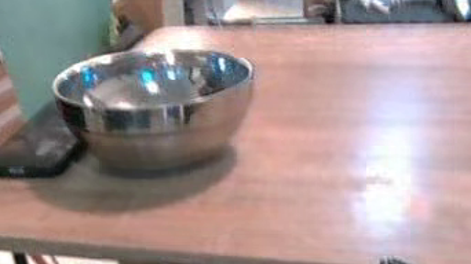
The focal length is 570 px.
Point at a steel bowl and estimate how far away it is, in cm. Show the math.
Location: (132, 118)
Edges: (59, 110), (245, 110)
Span in the image = 245 - 59 = 186 px
Actual span ≈ 14.5 cm
Depth = focal length * actual span / span in the image = 570 * 14.5 / 186 = 44.4 cm
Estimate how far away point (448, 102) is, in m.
0.58
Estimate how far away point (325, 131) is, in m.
0.52
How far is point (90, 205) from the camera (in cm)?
41.9
